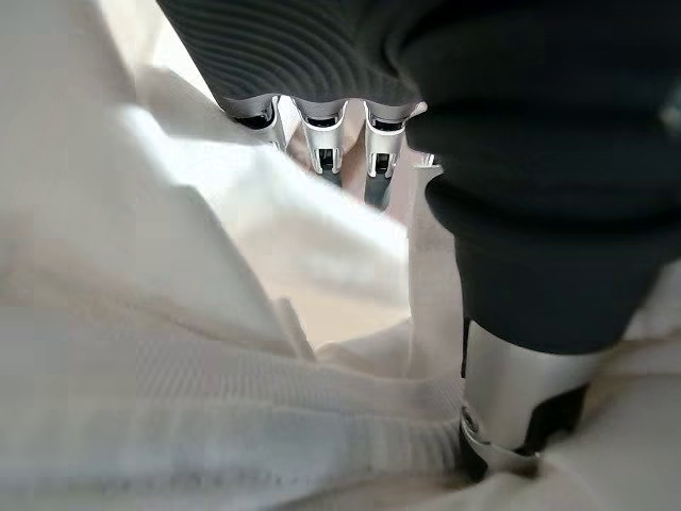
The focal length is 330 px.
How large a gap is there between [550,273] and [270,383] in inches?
2.92

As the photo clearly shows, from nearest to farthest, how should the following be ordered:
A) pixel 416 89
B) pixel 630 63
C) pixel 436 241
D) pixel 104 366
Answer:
1. pixel 630 63
2. pixel 416 89
3. pixel 104 366
4. pixel 436 241

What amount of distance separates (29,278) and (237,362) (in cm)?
6.5

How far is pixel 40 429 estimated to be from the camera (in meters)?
0.074

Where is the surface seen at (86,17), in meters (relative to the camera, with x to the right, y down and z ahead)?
(-0.086, -0.085, 0.108)

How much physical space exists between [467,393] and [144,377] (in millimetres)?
85

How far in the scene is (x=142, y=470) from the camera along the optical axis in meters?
0.075

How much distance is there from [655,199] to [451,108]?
0.109 ft

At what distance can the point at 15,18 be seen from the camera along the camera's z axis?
0.105 m

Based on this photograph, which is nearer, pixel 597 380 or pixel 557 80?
pixel 557 80

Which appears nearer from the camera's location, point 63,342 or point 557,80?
point 557,80

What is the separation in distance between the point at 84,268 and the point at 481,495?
0.128 metres

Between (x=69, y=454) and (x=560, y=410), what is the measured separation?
0.352ft

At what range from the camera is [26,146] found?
0.356 feet

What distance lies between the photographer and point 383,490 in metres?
0.085

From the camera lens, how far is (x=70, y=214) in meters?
0.107

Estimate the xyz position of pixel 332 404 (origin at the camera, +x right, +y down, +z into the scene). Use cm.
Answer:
(-0.4, 3.7, 9.4)

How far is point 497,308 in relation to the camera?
6.5cm

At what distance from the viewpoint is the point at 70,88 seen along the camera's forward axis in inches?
4.49

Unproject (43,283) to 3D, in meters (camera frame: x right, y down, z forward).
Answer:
(-0.090, 0.003, 0.097)

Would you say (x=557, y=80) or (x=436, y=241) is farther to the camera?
(x=436, y=241)

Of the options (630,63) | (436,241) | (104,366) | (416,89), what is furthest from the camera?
(436,241)

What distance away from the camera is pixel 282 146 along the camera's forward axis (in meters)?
0.139
